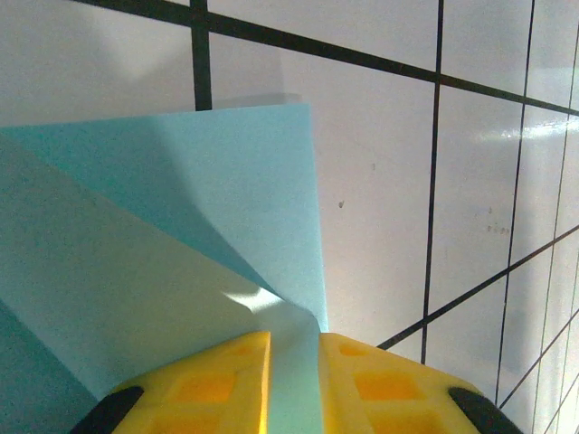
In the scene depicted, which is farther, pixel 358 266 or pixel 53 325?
pixel 358 266

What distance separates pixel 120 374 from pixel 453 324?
156 millimetres

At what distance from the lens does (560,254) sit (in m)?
0.30

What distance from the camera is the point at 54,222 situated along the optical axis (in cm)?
6.1

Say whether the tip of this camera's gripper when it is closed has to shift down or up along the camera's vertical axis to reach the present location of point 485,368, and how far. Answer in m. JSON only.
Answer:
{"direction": "down", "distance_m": 0.056}

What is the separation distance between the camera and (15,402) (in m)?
0.06

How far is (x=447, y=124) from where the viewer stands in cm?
14.6

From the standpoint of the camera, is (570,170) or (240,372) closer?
(240,372)

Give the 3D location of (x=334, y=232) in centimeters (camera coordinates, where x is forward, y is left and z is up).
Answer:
(10.9, -1.4, -0.4)

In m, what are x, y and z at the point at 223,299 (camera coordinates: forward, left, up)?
(0.085, 0.015, -0.019)

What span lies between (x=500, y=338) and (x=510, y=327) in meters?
0.02

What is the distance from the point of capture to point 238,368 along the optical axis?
71 mm

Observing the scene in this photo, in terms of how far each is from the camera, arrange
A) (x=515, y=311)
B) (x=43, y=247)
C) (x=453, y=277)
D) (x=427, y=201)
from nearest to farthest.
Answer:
(x=43, y=247) → (x=427, y=201) → (x=453, y=277) → (x=515, y=311)

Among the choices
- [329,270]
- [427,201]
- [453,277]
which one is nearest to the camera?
[329,270]

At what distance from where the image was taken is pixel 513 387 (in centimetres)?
25.8

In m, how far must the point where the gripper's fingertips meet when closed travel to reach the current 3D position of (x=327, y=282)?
0.02

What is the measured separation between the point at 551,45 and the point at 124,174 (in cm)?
26.6

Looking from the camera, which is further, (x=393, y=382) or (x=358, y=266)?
(x=358, y=266)

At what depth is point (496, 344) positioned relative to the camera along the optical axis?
0.725ft

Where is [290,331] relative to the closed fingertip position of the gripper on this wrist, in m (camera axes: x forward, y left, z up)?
(0.006, 0.001, 0.003)

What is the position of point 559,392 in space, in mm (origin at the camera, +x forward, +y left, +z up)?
(372, -285, -182)

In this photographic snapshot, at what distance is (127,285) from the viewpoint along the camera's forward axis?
70 millimetres

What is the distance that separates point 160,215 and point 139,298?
0.02 metres

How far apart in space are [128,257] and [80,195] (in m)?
0.01

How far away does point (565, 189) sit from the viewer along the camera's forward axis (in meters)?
0.29

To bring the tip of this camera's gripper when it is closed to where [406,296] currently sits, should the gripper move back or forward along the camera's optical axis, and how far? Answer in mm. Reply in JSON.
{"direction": "forward", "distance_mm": 48}

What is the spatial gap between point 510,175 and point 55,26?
0.716ft
